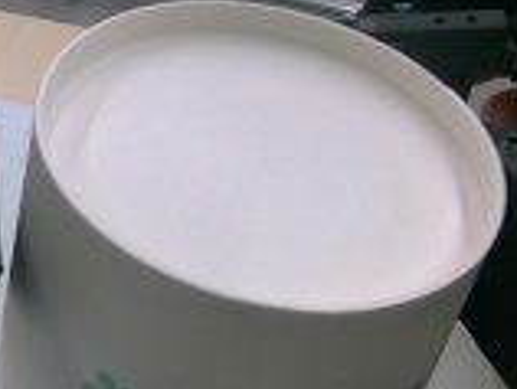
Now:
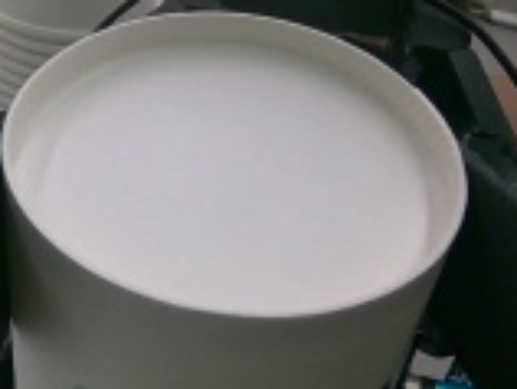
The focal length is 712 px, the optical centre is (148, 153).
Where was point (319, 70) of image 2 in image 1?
moved
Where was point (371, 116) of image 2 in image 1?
moved
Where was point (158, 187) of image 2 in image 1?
moved
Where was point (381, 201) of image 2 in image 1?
moved
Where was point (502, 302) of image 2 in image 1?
on the gripper
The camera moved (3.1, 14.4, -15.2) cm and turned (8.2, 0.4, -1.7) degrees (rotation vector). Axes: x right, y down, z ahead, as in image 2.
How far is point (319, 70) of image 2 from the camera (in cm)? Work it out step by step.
Same point in image 1: it moved, so can't triangulate
Estimated depth ≈ 9.3 cm
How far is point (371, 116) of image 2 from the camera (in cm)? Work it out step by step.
Same point in image 1: it moved, so can't triangulate
Estimated depth ≈ 8.7 cm
